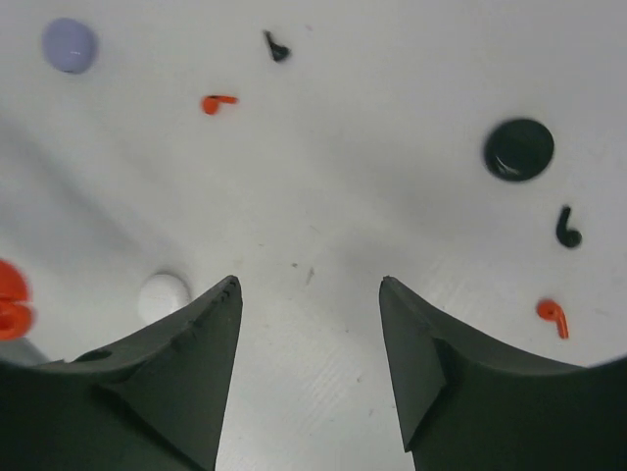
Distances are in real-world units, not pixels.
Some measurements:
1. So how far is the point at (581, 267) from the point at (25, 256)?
Just about 51.8 centimetres.
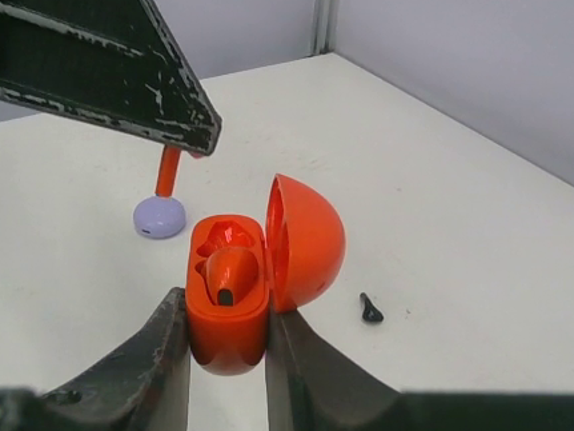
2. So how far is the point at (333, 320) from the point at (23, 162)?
Just about 39.1 centimetres.
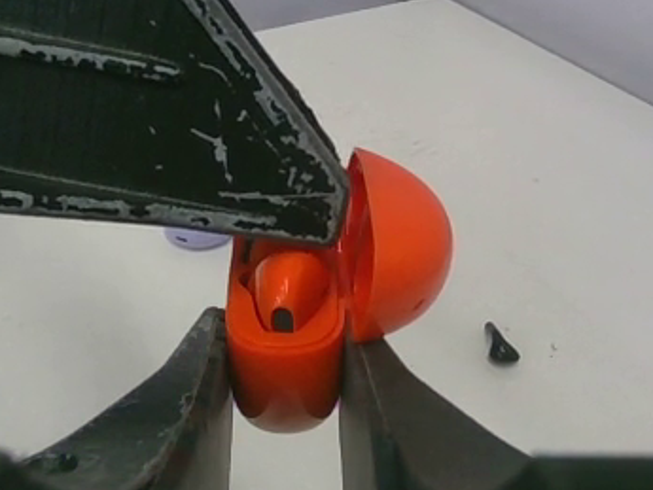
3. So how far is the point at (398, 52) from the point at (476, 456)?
Just about 69.6 centimetres.
